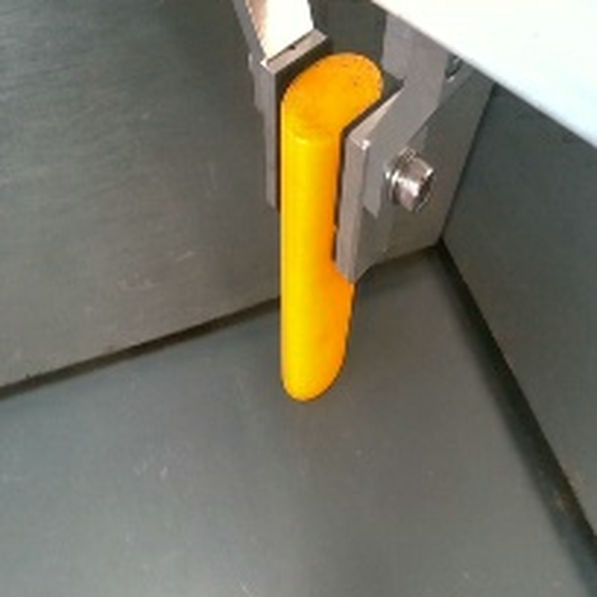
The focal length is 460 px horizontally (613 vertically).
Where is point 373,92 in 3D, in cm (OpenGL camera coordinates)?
(2.1, 4.3, -12.7)

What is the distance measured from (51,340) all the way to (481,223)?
0.194 m

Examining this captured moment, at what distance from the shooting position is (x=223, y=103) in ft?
0.636

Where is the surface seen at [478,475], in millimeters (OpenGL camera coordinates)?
(71, -52, -179)

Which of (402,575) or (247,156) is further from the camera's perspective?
(247,156)

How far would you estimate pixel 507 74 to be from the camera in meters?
0.072

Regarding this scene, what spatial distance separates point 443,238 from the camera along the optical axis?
226mm

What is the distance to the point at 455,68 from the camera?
97mm

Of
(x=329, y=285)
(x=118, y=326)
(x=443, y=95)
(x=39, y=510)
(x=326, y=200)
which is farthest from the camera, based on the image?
(x=118, y=326)

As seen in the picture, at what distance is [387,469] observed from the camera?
0.180 metres

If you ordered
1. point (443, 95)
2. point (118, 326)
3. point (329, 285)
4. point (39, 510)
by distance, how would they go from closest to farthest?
point (443, 95)
point (329, 285)
point (39, 510)
point (118, 326)

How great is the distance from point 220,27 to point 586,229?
0.524 feet

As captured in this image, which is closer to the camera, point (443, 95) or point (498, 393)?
point (443, 95)

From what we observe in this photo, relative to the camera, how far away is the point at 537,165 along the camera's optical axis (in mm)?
201

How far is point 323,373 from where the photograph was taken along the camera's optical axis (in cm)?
18.5

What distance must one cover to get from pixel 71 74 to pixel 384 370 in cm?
15.7

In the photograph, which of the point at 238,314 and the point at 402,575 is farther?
the point at 238,314

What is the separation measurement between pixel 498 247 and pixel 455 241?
22 mm

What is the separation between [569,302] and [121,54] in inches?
7.57

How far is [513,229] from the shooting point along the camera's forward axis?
0.202 meters

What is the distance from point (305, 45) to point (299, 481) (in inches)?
4.62

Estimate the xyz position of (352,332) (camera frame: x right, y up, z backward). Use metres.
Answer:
(0.025, -0.012, -0.212)

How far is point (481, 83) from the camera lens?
220mm
